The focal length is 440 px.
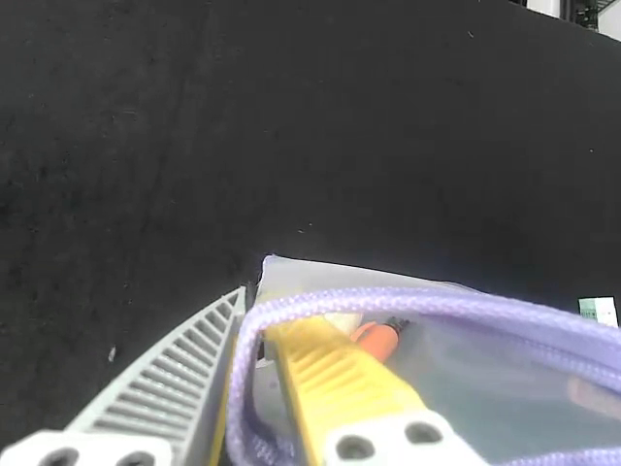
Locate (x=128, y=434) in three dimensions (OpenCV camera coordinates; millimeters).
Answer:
(-30, 36, 77)

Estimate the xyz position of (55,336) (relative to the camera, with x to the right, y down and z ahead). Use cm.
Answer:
(-13.7, 6.1, 25.0)

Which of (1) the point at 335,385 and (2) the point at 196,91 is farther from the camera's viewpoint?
(2) the point at 196,91

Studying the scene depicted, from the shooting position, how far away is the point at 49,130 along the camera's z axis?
26.0 centimetres

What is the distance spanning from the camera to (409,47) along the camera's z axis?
0.29 m

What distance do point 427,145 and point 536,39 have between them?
0.345 feet

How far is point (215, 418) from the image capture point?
9.4cm

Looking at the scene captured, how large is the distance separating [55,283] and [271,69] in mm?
180

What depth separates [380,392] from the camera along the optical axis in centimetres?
8.8

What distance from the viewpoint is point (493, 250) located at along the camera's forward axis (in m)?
0.29

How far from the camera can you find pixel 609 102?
0.30m

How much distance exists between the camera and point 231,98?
0.27 metres

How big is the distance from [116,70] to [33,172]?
7.7 centimetres

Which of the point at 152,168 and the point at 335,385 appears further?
the point at 152,168

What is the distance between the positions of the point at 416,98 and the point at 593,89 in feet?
0.41

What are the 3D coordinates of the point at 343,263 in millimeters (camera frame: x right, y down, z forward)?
(28, 22, 273)

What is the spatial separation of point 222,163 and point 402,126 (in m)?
0.12

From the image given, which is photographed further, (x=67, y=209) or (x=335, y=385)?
(x=67, y=209)

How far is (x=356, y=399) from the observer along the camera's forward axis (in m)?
0.09

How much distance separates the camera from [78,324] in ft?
0.83

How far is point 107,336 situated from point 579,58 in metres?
0.35
